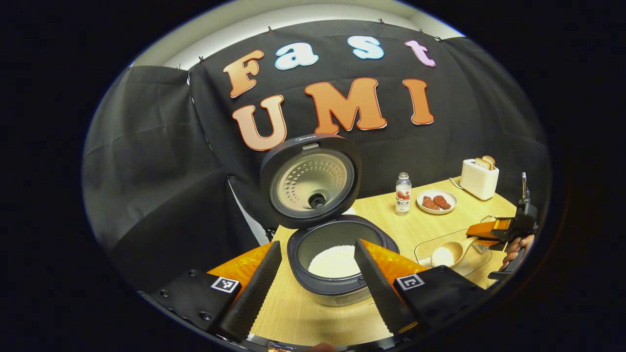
Checking: how far is pixel 418,88 from my camera right now? (in cm)
~53.1 centimeters
Estimate the camera's range to the rice cooker. (in cm)
If it isn't there, say "None".
~38.6 centimeters
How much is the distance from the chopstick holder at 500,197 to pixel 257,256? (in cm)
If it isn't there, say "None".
None
